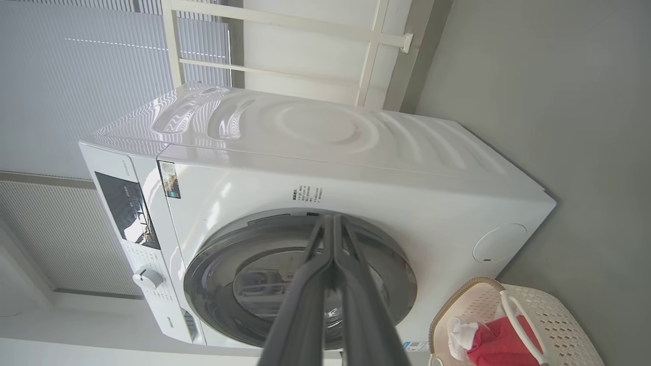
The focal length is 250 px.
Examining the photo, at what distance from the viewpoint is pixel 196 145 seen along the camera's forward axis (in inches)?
17.15

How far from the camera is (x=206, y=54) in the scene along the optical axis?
1.210 metres

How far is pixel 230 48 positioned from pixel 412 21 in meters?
0.849

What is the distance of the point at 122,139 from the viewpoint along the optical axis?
0.420 metres

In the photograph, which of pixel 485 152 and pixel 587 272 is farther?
pixel 485 152

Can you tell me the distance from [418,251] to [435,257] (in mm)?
41

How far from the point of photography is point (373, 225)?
1.452ft

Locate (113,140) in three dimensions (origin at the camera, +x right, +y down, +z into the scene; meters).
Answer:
(-0.357, -0.107, 0.414)

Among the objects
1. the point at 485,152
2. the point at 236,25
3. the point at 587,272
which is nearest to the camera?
the point at 587,272

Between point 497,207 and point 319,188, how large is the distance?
319 millimetres

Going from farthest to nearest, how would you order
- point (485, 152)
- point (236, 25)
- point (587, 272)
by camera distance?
point (236, 25), point (485, 152), point (587, 272)

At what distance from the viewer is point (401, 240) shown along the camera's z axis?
465 millimetres

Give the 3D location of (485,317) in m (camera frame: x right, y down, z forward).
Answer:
(0.337, 0.238, 0.509)

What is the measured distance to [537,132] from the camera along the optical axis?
0.537 metres

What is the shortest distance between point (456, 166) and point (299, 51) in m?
1.015

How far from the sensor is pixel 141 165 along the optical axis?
400mm

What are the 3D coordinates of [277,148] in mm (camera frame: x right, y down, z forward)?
(-86, -102, 464)

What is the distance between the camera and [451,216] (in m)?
0.441

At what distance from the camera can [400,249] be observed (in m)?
0.460

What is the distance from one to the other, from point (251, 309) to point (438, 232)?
44.8 centimetres

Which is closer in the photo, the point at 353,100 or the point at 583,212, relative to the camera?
the point at 583,212

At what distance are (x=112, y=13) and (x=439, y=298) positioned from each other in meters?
1.730

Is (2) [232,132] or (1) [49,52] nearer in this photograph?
(2) [232,132]
